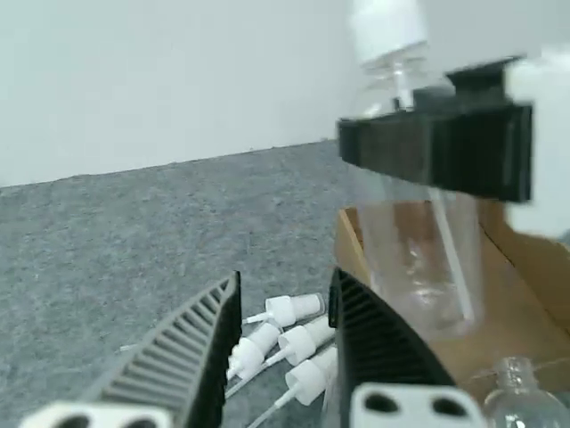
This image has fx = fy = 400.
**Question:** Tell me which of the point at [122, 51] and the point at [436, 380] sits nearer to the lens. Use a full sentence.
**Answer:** The nearer to the camera, of the point at [122, 51] and the point at [436, 380], is the point at [436, 380].

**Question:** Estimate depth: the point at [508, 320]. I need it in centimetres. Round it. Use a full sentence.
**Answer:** The distance between the lens and the point at [508, 320] is 31 cm.

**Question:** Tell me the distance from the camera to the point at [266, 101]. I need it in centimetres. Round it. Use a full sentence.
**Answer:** Looking through the camera, the point at [266, 101] is about 49 cm away.

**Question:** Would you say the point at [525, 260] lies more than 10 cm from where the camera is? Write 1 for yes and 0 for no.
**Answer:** 1

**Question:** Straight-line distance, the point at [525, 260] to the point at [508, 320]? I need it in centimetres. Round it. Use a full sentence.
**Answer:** The vector from the point at [525, 260] to the point at [508, 320] has a length of 6 cm.

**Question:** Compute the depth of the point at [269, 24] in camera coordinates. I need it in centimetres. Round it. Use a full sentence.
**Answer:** From the look of it, the point at [269, 24] is 43 cm from the camera.

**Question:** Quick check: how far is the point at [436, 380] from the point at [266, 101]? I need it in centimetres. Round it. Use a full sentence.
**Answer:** Between the point at [436, 380] and the point at [266, 101], the distance is 44 cm.

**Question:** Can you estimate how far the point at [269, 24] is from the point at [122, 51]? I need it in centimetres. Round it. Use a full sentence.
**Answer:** The distance separating the point at [122, 51] and the point at [269, 24] is roughly 16 cm.

